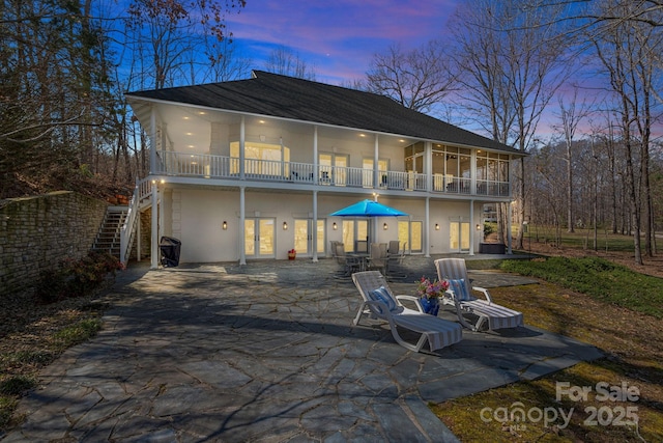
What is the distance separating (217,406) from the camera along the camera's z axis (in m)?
2.81

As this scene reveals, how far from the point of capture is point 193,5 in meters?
6.67

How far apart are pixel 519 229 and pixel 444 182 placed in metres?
8.96

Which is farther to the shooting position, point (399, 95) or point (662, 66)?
point (399, 95)

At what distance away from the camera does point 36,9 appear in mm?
5883

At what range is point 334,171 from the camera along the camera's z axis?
1475cm

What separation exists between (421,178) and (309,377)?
1522 centimetres

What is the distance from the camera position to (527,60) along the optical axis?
20.2 metres

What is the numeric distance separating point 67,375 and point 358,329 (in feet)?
12.6

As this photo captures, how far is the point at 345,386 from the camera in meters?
3.23

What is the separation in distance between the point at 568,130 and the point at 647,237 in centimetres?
1229

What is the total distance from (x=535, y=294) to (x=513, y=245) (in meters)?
18.6

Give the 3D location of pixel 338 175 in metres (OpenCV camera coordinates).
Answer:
(0.36, -2.41, 15.83)

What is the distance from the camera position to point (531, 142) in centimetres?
2258

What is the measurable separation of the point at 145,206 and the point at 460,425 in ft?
48.8

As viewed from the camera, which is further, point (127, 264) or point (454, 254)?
point (454, 254)

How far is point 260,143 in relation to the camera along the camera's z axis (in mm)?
14391

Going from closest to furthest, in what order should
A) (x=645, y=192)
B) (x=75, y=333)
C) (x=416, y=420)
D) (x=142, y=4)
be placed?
(x=416, y=420) → (x=75, y=333) → (x=142, y=4) → (x=645, y=192)

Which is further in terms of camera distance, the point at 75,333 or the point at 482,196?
the point at 482,196

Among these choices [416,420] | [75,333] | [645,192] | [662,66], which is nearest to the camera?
[416,420]

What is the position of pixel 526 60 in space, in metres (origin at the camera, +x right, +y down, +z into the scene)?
(13.28, -10.92, 20.34)

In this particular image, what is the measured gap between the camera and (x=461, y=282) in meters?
6.17

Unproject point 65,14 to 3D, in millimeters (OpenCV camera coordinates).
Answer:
(-4690, -3657, 5281)
